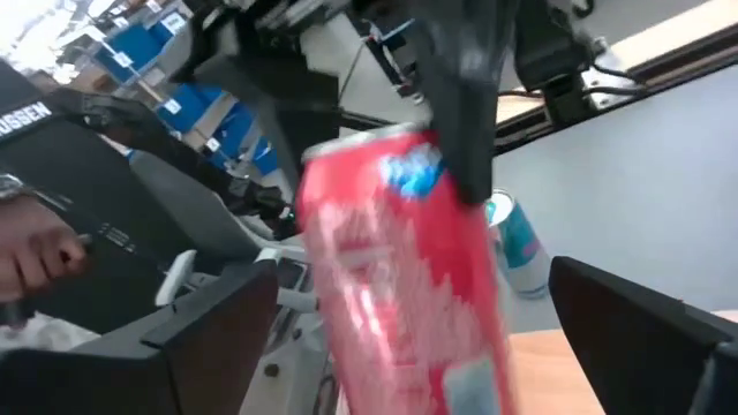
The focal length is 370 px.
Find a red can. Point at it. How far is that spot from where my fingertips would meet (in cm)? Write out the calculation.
Where the fingertips would meet: at (406, 273), depth ~ 10.9 cm
Red can: at (398, 242), depth ~ 10.7 cm
Forward = object depth - fingertip depth = 10.7 - 10.9 = -0.2 cm
Right of the fingertips ~ -0.3 cm
Down from the fingertips ~ -0.9 cm
Straight-line distance = sqrt(forward**2 + right**2 + down**2) = sqrt((-0.2)**2 + (-0.3)**2 + (-0.9)**2) = 1.0 cm
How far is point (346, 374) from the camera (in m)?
0.120
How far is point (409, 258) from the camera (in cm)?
10.8
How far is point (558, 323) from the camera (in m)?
0.386
